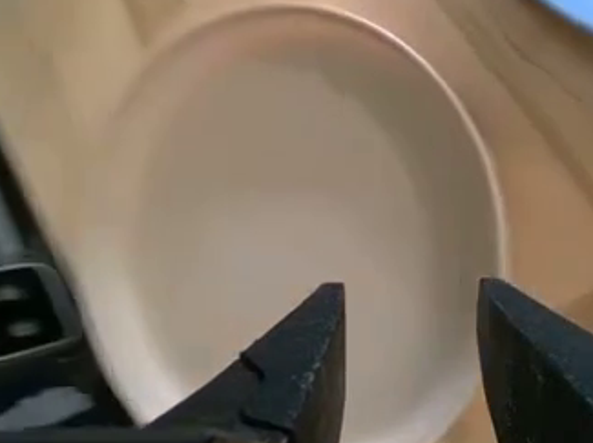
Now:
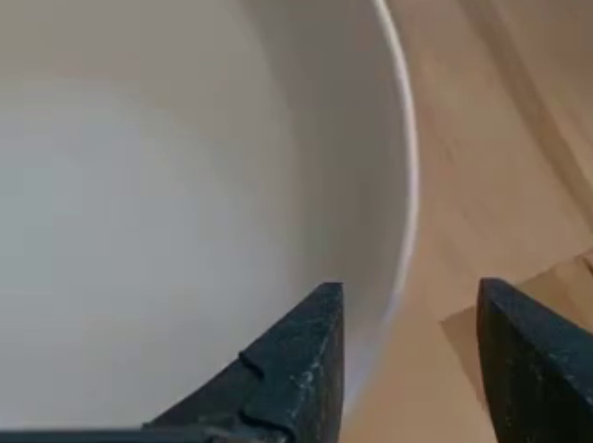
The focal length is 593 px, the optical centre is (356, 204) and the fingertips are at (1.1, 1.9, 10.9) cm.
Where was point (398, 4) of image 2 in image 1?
[481, 120]
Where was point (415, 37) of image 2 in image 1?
[495, 138]
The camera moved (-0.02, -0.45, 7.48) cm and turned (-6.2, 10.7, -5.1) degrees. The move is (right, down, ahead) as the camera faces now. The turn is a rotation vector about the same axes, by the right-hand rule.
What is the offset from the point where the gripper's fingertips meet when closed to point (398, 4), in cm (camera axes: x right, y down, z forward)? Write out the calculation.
Same point in image 1: (481, 120)
Lens distortion: small
Corrected for the turn = (481, 120) rotated by (6.2, -10.7, 5.1) degrees = (380, 62)
Shift in y = 62 − 4 = 58 px
Pixels from centre = 62 − 204 = -142 px
Depth = (focal length × move down − pixels from centre × move ahead) ÷ shift = (593 × (-0.45) − (-142) × 7.48) ÷ 58 = (-266.85 − (-1062.16)) ÷ 58 = 795.31 ÷ 58 = 13.7 cm
Right of the camera = (x − centre x) × depth ÷ focal length = (398 − 356) × 13.7 ÷ 593 = 1.0 cm
Down from the camera = (y − centre y) × depth ÷ focal length = (4 − 204) × 13.7 ÷ 593 = -4.6 cm
From the fingertips = (right, down, depth) − fingertips = (1.0, -4.6, 13.7) − (1.1, 1.9, 10.9) = (-0.1, -6.5, 2.8) cm
If I closed now, would that point be between the fingertips? no
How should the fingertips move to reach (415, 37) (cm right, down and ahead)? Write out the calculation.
Same point in image 1: (495, 138)
Lens distortion: small
Corrected for the turn = (495, 138) rotated by (6.2, -10.7, 5.1) degrees = (391, 82)
Shift in y = 82 − 37 = 45 px
Pixels from centre = 82 − 204 = -122 px
Depth = (focal length × move down − pixels from centre × move ahead) ÷ shift = (593 × (-0.45) − (-122) × 7.48) ÷ 45 = (-266.85 − (-912.56)) ÷ 45 = 645.71 ÷ 45 = 14.3 cm
Right of the camera = (x − centre x) × depth ÷ focal length = (415 − 356) × 14.3 ÷ 593 = 1.4 cm
Down from the camera = (y − centre y) × depth ÷ focal length = (37 − 204) × 14.3 ÷ 593 = -4.0 cm
From the fingertips = (right, down, depth) − fingertips = (1.4, -4.0, 14.3) − (1.1, 1.9, 10.9) = (0.3, -5.9, 3.4) cm
If I closed now, would that point be between the fingertips? no
